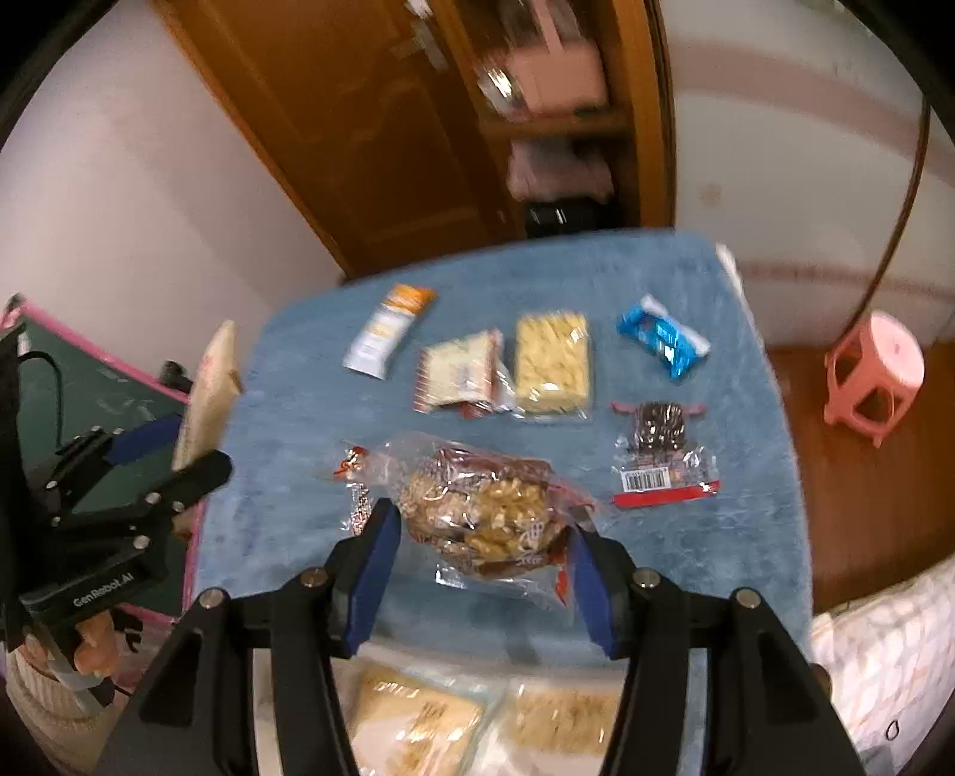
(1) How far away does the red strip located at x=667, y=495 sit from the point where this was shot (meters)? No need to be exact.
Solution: 0.24
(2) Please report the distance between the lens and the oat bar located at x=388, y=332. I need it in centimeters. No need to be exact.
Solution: 39
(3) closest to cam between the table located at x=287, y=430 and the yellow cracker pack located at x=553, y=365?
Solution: yellow cracker pack
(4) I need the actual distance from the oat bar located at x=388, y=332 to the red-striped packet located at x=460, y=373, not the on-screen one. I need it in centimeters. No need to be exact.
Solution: 12
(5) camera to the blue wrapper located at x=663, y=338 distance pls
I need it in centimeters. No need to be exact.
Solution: 28
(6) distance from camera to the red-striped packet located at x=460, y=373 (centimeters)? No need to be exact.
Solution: 33
